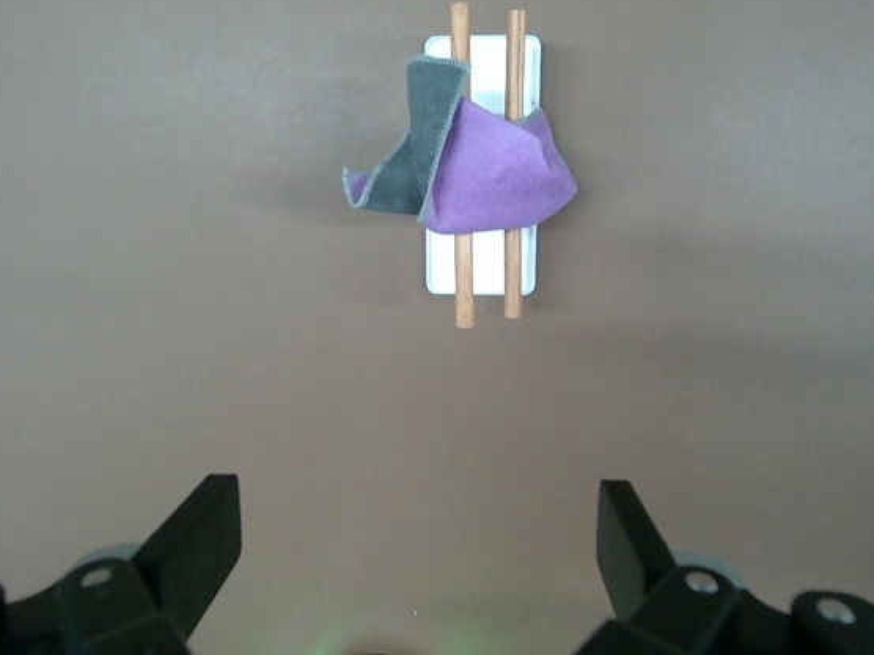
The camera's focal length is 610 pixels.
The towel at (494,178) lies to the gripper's right.
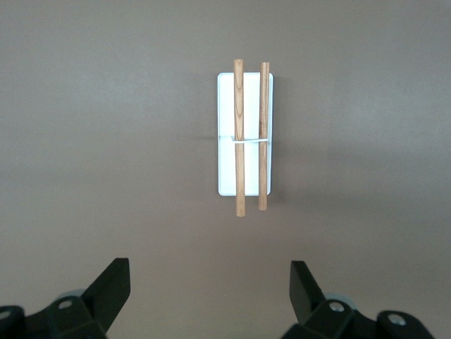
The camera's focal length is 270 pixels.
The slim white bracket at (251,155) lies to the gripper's right.
